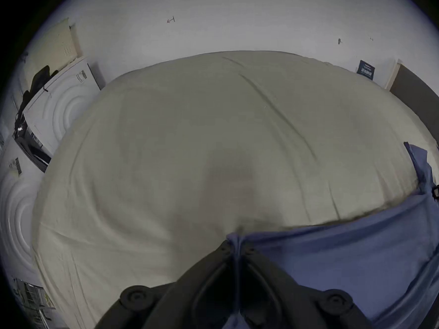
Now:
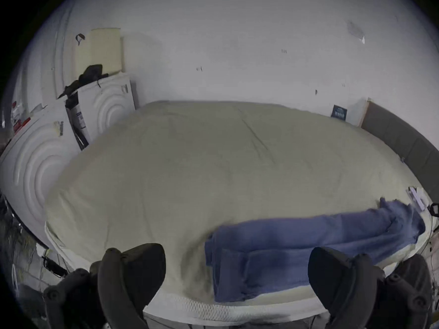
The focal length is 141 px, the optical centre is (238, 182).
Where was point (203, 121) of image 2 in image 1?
[166, 89]
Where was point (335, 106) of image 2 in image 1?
[362, 62]
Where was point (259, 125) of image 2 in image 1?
[272, 83]
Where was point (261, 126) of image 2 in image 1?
[278, 85]
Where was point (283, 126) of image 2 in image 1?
[314, 86]
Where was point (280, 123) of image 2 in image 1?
[307, 79]
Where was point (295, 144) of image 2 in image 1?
[352, 130]
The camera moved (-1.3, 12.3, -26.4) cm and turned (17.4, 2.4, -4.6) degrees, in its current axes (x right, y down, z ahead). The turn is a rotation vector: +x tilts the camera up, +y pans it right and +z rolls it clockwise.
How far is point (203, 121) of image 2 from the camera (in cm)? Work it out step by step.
In image 1: (166, 89)
Lens distortion: too large to triangulate
Depth by eye ≈ 56.2 cm
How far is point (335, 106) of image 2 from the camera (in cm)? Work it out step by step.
In image 1: (362, 62)
Lens distortion: too large to triangulate
Depth by eye ≈ 97.4 cm
